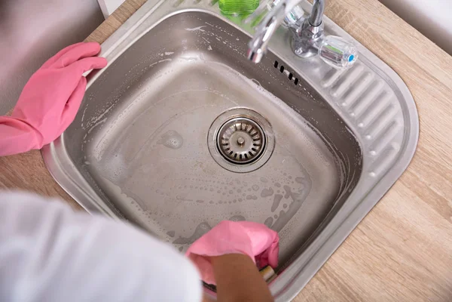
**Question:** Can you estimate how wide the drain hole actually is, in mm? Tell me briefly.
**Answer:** Maybe 81mm.

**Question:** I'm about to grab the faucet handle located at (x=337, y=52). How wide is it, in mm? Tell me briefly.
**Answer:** About 56mm across.

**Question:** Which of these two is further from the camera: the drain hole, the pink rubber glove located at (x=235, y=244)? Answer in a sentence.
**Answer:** That would be the drain hole.

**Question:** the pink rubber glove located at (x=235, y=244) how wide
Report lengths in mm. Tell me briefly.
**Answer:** 88mm, roughly.

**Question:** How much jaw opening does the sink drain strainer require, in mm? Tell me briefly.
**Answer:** Roughly 109mm.

